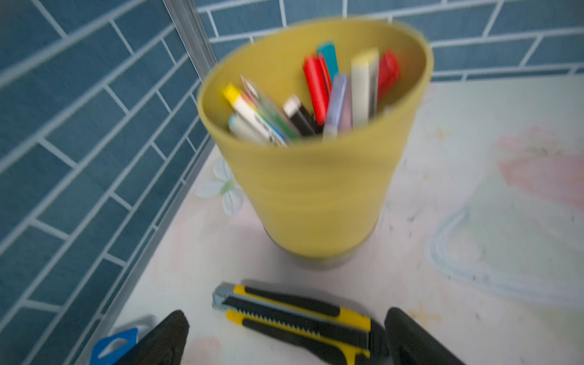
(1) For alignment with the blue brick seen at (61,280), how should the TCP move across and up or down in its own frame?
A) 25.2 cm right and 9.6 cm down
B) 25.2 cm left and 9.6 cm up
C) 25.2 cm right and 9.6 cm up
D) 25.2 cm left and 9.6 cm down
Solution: D
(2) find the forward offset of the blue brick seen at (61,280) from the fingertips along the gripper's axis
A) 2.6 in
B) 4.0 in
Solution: B
